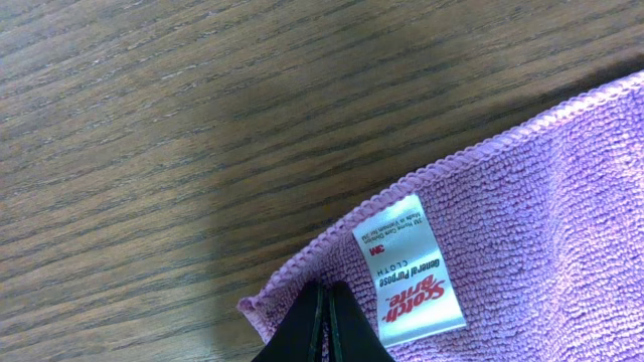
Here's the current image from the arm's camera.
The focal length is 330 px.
Relative to the camera, what is the 3D location of the small white tag? Give three values in inches along the axes x right, y forward, z up.
Answer: (1.1, 3.7, -1.4)
